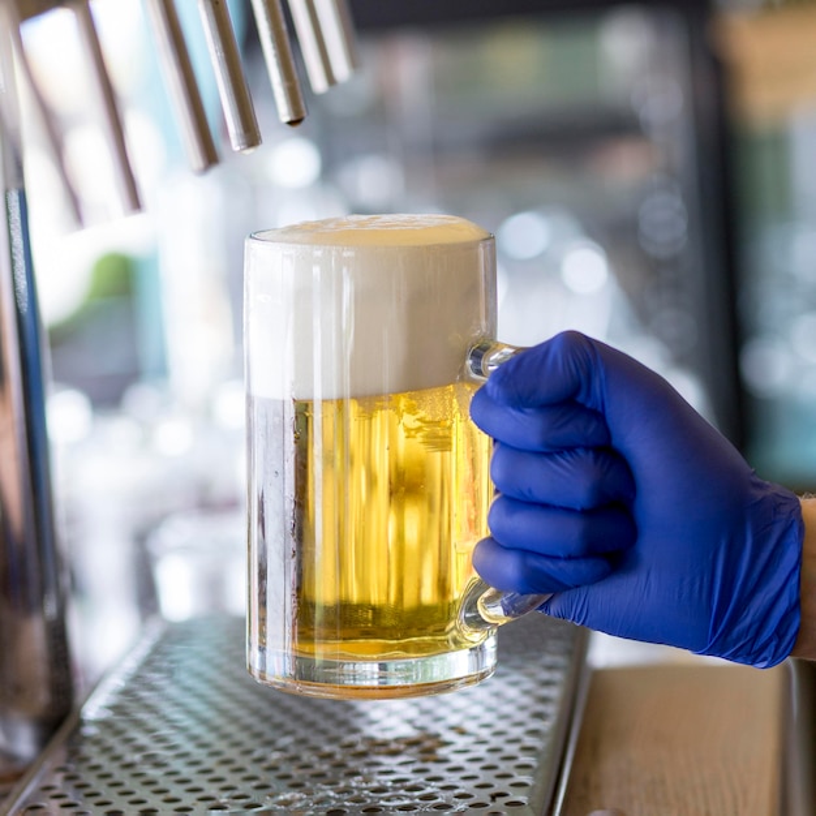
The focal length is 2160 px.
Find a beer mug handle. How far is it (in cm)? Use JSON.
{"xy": [481, 593], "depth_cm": 73.7}
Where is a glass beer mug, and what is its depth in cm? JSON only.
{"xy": [369, 458], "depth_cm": 71.4}
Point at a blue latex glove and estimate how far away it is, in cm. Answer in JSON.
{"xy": [632, 507], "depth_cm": 74.1}
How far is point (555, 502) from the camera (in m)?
0.72
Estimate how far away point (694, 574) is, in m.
0.75
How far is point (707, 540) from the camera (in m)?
0.75
